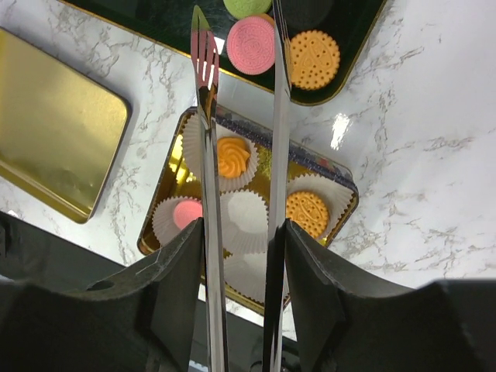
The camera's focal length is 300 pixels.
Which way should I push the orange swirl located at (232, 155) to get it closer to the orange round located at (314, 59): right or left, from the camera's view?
Right

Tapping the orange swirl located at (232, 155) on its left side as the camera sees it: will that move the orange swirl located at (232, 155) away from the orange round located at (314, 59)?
No

